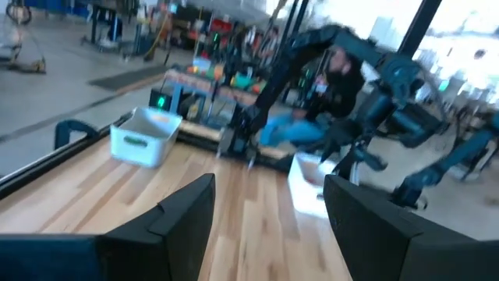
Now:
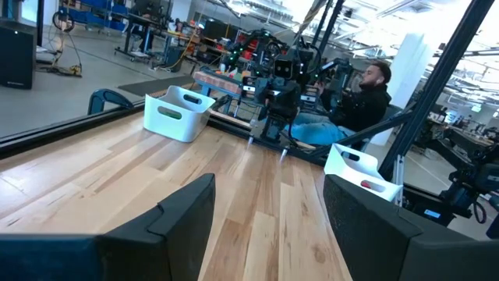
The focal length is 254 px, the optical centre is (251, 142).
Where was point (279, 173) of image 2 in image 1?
[244, 189]
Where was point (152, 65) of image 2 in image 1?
[123, 55]
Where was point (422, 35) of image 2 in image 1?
[391, 19]
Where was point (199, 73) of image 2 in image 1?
[171, 73]
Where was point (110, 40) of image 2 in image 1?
[74, 28]
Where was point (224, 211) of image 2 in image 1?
hidden
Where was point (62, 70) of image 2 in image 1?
[24, 67]
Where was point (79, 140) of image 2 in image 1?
[48, 181]
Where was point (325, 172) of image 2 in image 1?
[288, 182]
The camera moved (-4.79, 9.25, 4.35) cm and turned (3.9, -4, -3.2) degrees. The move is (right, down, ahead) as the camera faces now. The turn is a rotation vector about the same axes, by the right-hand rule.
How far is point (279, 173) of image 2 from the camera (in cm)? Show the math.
In image 1: (244, 189)
Lens distortion: small
With the camera's turn undone = (244, 189) rotated by (-3.9, 4, 3.2) degrees = (259, 207)
Disparity in y = 207 - 173 = 34 px
Pixels from centre = 207 - 142 = 65 px
Depth = (focal length * move down - pixels from centre * move ahead) / disparity = (254 * 9.25 - 65 * 4.35) / 34 = (2349.5 - 282.75) / 34 = 2066.75 / 34 = 60.8 cm
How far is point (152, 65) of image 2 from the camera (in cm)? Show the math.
In image 1: (123, 55)
Lens distortion: small
With the camera's turn undone = (123, 55) rotated by (-3.9, 4, 3.2) degrees = (151, 70)
Disparity in y = 70 - 65 = 5 px, too small to triangulate
Estimated depth ≈ 513.6 cm
